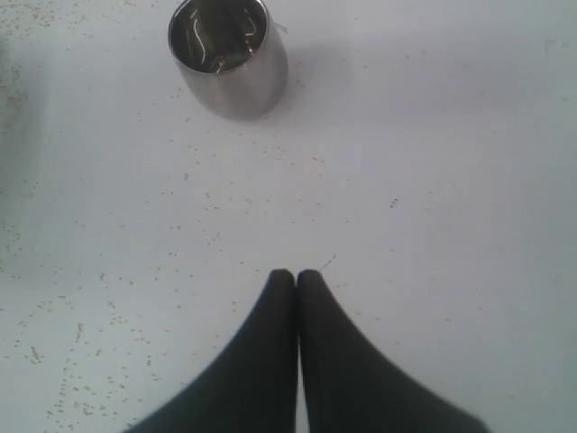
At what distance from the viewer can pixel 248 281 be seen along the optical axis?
30.3 centimetres

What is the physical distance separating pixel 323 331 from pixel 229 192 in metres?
0.245

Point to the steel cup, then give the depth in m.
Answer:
[230,56], 0.334 m

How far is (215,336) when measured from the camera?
0.296 metres

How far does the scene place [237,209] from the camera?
1.051 feet

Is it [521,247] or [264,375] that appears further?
[521,247]

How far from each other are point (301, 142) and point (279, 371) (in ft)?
0.866

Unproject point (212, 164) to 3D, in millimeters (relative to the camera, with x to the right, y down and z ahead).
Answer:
(-57, -26, 334)

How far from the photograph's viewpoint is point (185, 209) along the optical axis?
324 millimetres

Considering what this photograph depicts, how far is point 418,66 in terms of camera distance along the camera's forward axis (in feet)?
1.085

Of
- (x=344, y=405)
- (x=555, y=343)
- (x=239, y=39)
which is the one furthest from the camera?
(x=239, y=39)

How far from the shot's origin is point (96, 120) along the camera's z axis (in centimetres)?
36.2

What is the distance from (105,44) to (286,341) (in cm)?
37.1

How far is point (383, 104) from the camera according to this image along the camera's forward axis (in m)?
0.327

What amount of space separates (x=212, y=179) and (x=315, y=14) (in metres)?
0.157

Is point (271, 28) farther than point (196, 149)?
No

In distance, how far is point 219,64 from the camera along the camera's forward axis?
0.334 m

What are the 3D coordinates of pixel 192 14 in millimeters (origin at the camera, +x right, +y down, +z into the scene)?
(-62, -121, 293)
